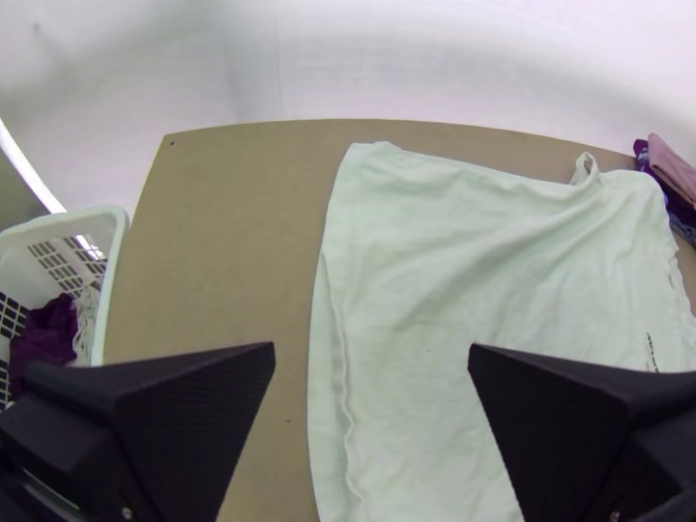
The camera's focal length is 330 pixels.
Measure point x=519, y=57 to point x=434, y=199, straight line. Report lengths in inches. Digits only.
12.0

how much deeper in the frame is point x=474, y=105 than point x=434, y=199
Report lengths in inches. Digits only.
3.7

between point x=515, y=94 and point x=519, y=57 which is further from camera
point x=515, y=94

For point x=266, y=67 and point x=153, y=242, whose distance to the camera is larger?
point x=266, y=67

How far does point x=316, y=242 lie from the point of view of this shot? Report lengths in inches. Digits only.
14.8

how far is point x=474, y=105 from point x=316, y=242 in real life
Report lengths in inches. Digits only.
15.0

